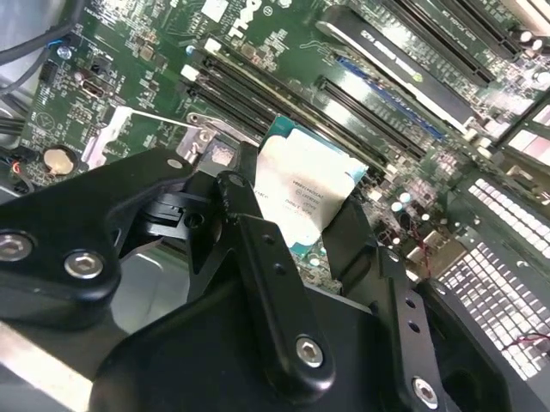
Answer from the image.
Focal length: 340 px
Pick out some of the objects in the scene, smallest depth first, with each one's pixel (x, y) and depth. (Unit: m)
black RAM module: [342, 23]; 0.147 m
black cable: [525, 338]; 0.184 m
black cable: [75, 19]; 0.194 m
black RAM module: [472, 14]; 0.205 m
black RAM module: [414, 17]; 0.206 m
green motherboard: [130, 79]; 0.222 m
black RAM module: [360, 111]; 0.230 m
black cable: [19, 172]; 0.231 m
black cable: [21, 105]; 0.244 m

